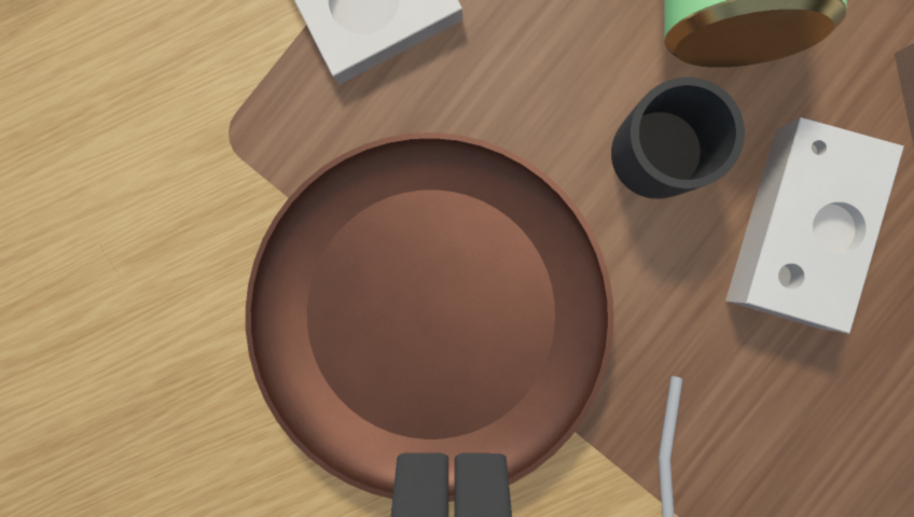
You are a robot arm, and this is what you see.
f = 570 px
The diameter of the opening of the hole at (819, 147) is 7 mm.
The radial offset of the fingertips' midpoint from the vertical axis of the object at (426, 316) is 26 mm.
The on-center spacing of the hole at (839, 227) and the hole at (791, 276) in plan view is 29 mm.
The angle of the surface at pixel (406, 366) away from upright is 90 degrees.
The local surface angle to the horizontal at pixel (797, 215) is 0 degrees.
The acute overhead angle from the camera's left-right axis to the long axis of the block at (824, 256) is 73 degrees.
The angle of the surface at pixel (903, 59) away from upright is 0 degrees.
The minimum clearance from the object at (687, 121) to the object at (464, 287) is 27 mm.
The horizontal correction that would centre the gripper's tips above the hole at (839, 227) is 168 mm.
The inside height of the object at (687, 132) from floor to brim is 36 mm.
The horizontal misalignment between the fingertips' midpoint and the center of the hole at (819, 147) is 176 mm.
